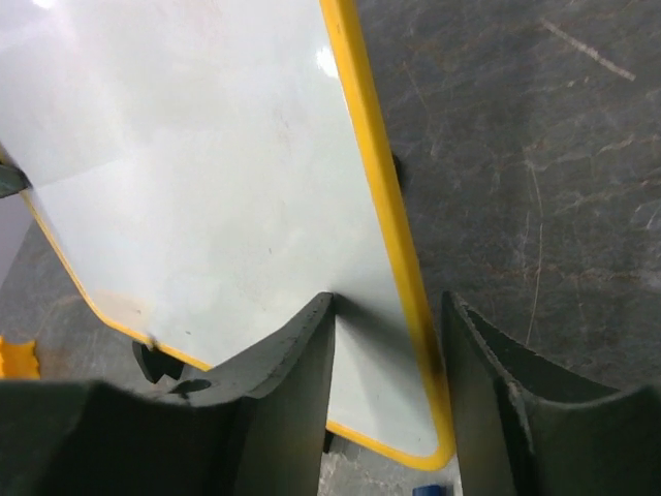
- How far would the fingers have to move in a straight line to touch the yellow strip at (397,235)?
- approx. 1.5 inches
